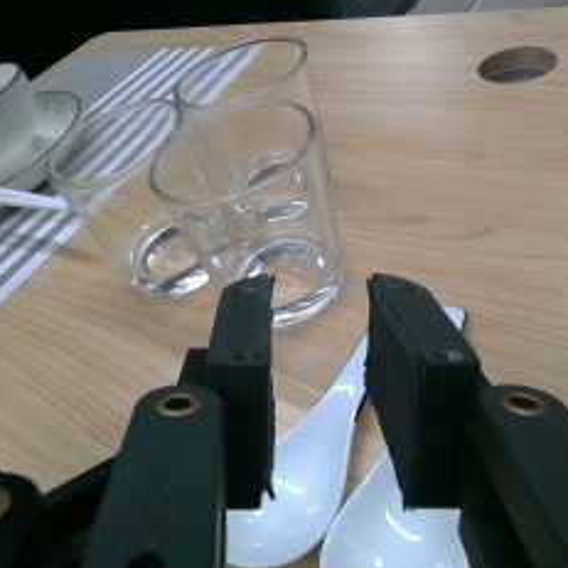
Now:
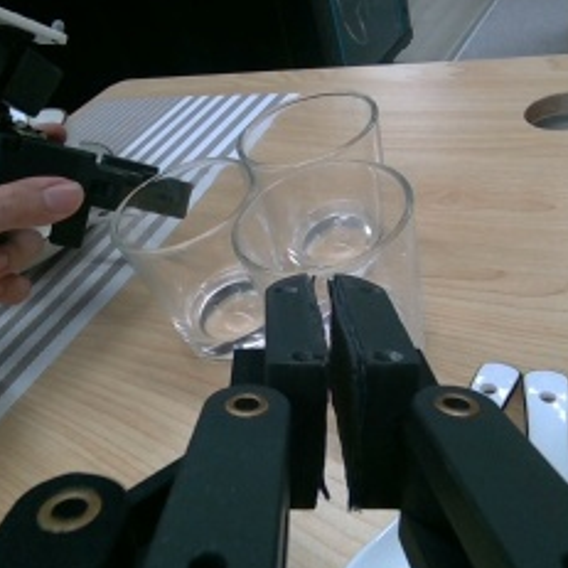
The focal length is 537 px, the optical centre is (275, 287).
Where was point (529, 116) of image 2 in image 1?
[483, 70]
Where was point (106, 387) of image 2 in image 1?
[53, 320]
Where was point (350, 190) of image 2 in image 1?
[271, 130]
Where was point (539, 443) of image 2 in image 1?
hidden
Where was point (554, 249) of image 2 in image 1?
[479, 196]
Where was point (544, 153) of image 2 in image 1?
[488, 105]
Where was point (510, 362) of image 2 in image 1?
hidden
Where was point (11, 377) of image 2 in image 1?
out of view
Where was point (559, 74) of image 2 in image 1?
[518, 29]
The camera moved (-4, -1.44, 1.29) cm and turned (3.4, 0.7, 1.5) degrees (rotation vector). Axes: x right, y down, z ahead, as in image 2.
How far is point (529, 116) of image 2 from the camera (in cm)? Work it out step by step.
In image 1: (483, 70)
Lens distortion: small
With the camera's turn undone = (483, 70) rotated by (-3.4, -0.7, -1.5) degrees = (466, 102)
Parallax in x = 466 − 529 = -63 px
Pixels from centre = 466 − 275 = 191 px
Depth = (focal length × move right − pixels from centre × move ahead) ÷ parallax = (537 × (-4) − 191 × 1.29) ÷ (-63) = (-2148 − 246.39) ÷ (-63) = -2394.39 ÷ (-63) = 38.0 cm
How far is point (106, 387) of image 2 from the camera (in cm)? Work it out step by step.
In image 1: (53, 320)
Lens distortion: small
With the camera's turn undone = (53, 320) rotated by (-3.4, -0.7, -1.5) degrees = (45, 358)
Parallax in x = 45 − 106 = -61 px
Pixels from centre = 45 − 275 = -230 px
Depth = (focal length × move right − pixels from centre × move ahead) ÷ parallax = (537 × (-4) − (-230) × 1.29) ÷ (-61) = (-2148 − (-296.7)) ÷ (-61) = -1851.3 ÷ (-61) = 30.3 cm
